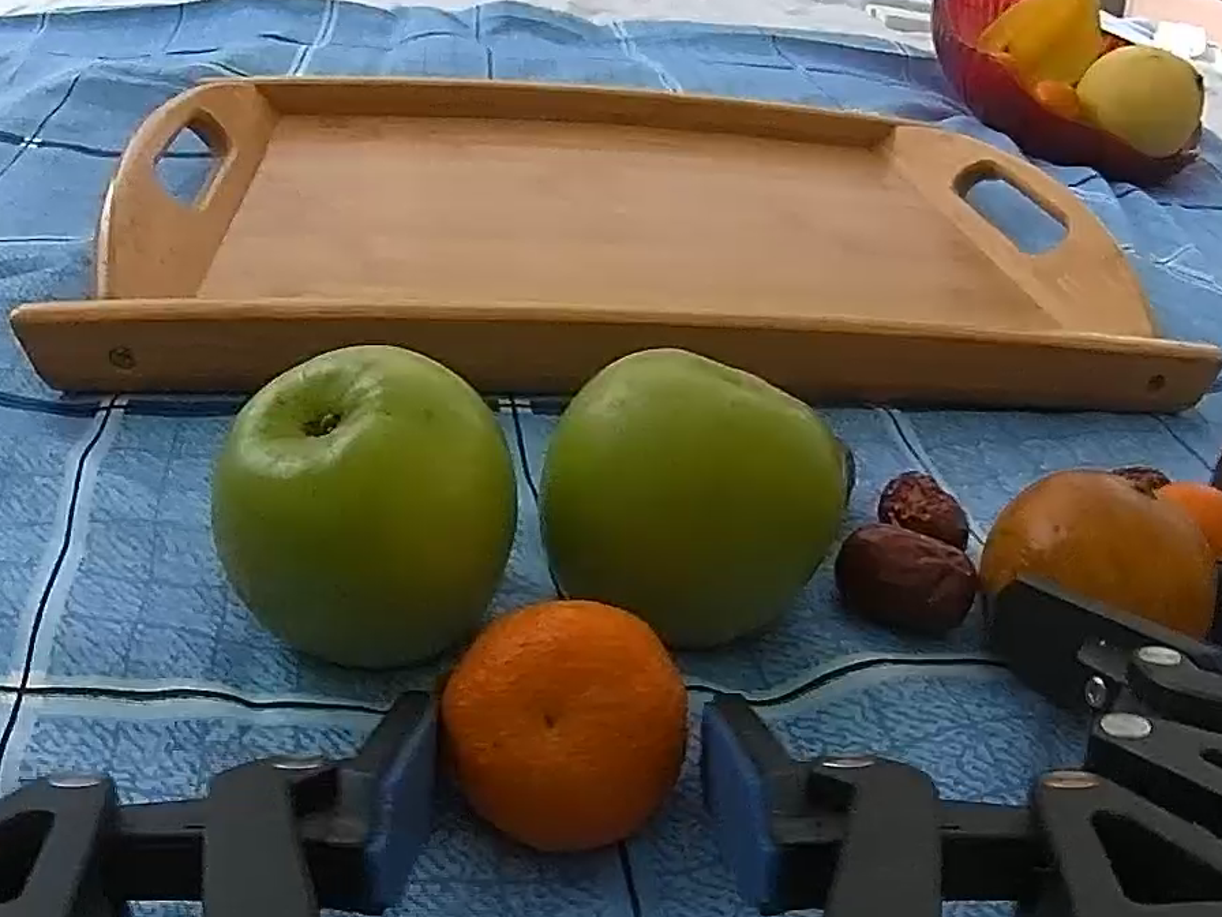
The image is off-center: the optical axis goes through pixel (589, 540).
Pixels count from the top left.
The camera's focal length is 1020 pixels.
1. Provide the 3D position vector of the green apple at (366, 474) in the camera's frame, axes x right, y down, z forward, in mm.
[-35, 1, 166]
